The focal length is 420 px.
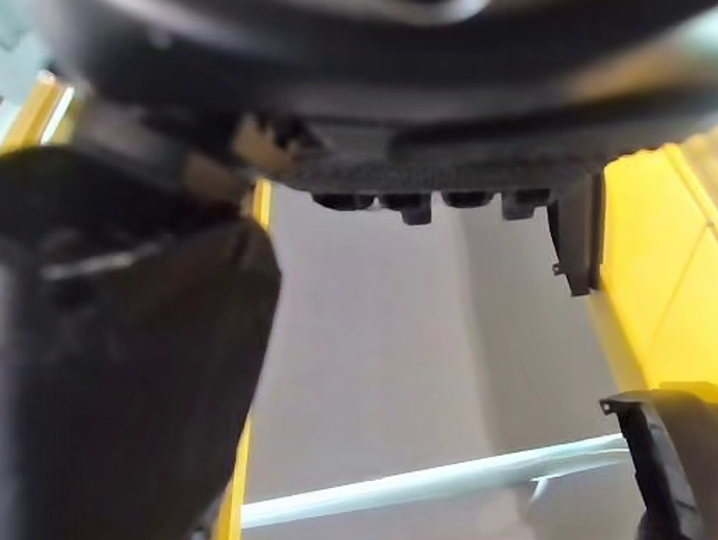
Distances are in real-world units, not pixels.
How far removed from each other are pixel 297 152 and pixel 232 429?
0.05m

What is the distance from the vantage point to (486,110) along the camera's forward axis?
0.172ft

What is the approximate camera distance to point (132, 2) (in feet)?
0.16

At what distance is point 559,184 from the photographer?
2.77 inches

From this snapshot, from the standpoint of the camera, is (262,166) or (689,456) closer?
(262,166)

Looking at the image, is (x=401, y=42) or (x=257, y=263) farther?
(x=257, y=263)

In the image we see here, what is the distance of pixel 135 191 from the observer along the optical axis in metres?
0.06

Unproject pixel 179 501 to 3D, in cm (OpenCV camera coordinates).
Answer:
(-2.8, 3.6, 6.7)

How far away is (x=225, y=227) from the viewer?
0.06 m

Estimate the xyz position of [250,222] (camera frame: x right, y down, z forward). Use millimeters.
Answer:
(-17, -7, 68)

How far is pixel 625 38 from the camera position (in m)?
0.04

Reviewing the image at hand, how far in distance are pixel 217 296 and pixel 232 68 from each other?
1.19 inches

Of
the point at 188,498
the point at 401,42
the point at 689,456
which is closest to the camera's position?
the point at 401,42

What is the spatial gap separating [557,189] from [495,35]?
36 mm

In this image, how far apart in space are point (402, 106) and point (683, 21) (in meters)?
0.03

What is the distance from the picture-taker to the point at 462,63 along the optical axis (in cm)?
4.8

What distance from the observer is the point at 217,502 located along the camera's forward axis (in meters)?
0.08

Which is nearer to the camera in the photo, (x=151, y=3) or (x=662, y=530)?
(x=151, y=3)

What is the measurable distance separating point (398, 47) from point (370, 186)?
0.03 meters

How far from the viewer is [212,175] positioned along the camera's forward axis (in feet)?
0.21

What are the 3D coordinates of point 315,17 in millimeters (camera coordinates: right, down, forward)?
(-4, -27, 46)

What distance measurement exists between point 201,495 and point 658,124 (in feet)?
0.29

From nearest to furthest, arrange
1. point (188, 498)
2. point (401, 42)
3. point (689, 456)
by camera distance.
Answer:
1. point (401, 42)
2. point (188, 498)
3. point (689, 456)
